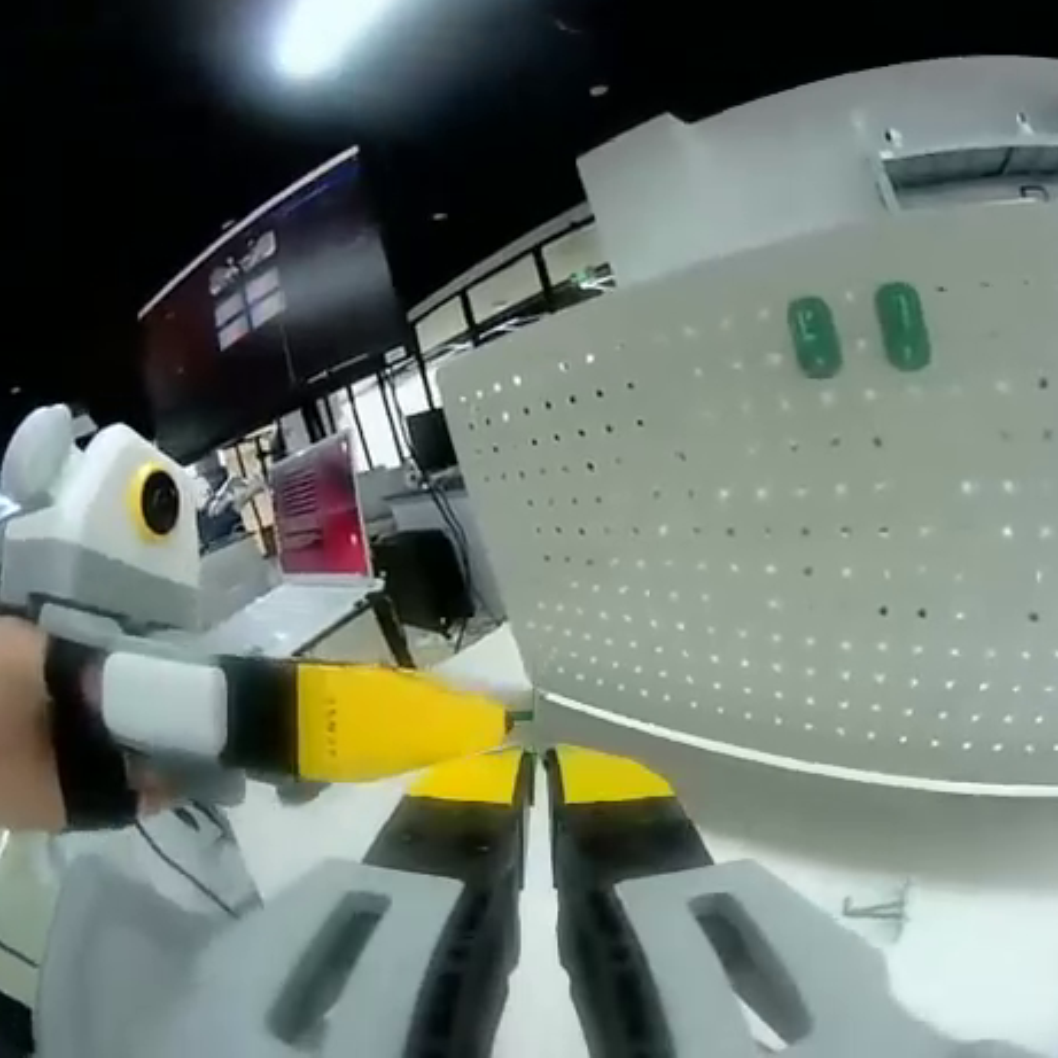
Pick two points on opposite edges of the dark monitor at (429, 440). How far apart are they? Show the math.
Physical size ≈ 35.7 cm
Edges: (421, 414), (439, 468)
Apparent size = √((439 - 421)² + (468 - 414)²) = 57 px
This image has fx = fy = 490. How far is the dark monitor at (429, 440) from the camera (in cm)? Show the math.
Depth = focal length × physical size / apparent size = 490 × 35.7 / 57 = 306.9 cm
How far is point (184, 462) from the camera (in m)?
0.754
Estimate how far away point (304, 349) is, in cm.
62.1
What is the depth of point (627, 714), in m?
0.438
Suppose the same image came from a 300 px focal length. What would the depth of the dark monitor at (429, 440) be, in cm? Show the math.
Depth = focal length × physical size / apparent size = 300 × 35.7 / 57 = 187.9 cm
